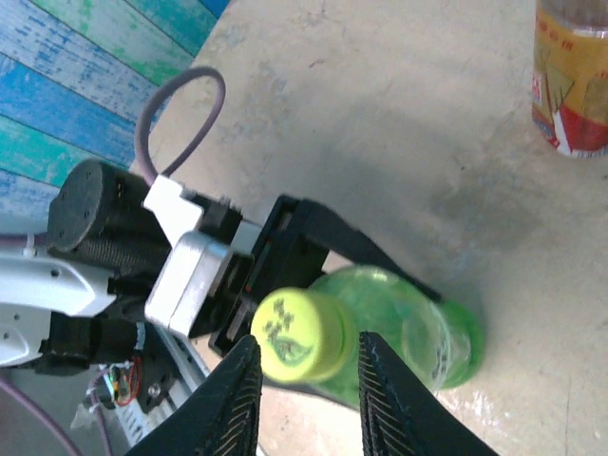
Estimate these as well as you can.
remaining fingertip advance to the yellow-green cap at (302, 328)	1.9 centimeters
